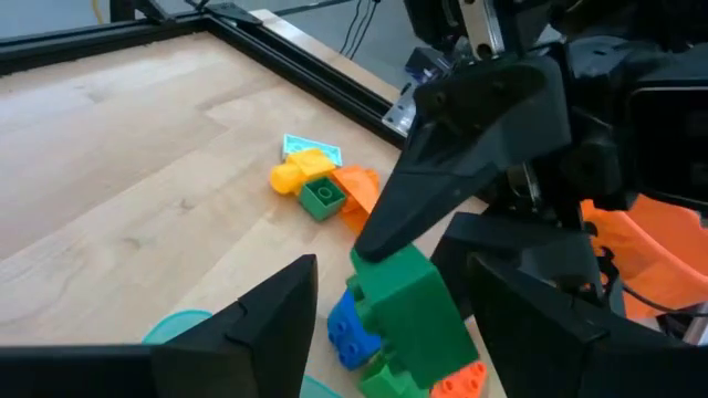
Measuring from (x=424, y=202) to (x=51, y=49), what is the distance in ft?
1.32

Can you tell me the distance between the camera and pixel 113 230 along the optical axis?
252mm

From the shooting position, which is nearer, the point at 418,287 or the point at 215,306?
the point at 418,287

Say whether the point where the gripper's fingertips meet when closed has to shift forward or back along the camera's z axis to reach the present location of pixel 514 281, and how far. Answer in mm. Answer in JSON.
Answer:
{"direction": "back", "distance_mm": 27}

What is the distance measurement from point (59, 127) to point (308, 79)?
286 millimetres

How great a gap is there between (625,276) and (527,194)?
0.23 metres

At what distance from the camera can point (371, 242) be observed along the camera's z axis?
4.54 inches

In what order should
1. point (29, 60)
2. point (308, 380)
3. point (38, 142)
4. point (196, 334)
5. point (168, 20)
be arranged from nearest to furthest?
point (196, 334) < point (308, 380) < point (38, 142) < point (29, 60) < point (168, 20)

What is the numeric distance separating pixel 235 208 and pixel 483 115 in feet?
0.78

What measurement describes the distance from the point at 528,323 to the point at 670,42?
0.514ft

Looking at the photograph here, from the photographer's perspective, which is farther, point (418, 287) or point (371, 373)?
point (371, 373)

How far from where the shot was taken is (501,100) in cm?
11.9

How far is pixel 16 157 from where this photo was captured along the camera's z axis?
0.854 ft

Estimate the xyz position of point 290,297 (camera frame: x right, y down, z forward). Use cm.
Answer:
(-1.4, 2.1, 7.8)

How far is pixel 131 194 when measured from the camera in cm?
27.7

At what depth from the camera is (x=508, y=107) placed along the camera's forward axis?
11.8 centimetres

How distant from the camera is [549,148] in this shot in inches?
4.65

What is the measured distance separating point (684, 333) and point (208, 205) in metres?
0.57

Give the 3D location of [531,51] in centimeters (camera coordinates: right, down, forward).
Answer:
(6.1, -5.3, 12.4)

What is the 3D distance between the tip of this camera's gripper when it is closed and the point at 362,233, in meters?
0.02

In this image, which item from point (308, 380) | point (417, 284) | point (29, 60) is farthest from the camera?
point (29, 60)

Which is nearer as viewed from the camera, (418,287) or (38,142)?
(418,287)

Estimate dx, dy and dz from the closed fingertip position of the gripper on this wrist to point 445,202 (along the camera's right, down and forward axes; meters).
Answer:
(0.018, -0.019, 0.006)

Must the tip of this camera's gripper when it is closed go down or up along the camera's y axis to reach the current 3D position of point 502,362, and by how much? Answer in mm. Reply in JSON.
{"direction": "down", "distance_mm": 19}

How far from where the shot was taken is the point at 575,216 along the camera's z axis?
5.95 inches

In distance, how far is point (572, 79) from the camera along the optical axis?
0.13 meters

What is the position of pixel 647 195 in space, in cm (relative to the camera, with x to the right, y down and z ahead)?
(11.3, -0.3, 13.8)
